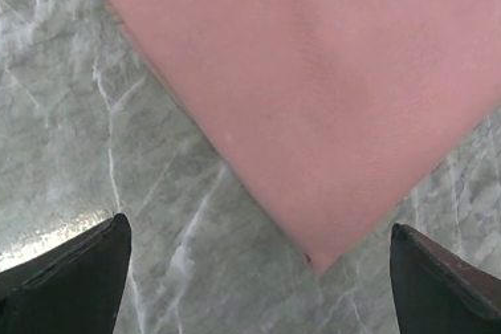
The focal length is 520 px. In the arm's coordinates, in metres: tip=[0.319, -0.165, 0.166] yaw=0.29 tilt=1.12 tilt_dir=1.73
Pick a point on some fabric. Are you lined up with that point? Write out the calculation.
Fabric: pixel (338, 15)
Going straight down, the gripper lands at: (202, 260)
Gap right in the picture ≈ 0.076 m
Gap up in the picture ≈ 0.154 m
Picture right, in the arm's axes = (cos(yaw), sin(yaw)) = (cos(0.29), sin(0.29)) = (0.958, 0.286)
Picture up, in the arm's axes = (-sin(yaw), cos(yaw)) = (-0.286, 0.958)
Move = gap right × picture right + gap up × picture up = 0.076 × (0.958, 0.286) + 0.154 × (-0.286, 0.958) = (0.029, 0.169) m
Target = tip + move = (0.319, -0.165) + (0.029, 0.169) = (0.348, 0.004) m
Distance to move = √(0.029² + 0.169²) = 0.171 m
Lined up (within 0.02 m)? 0.171 ≥ 0.02, so no
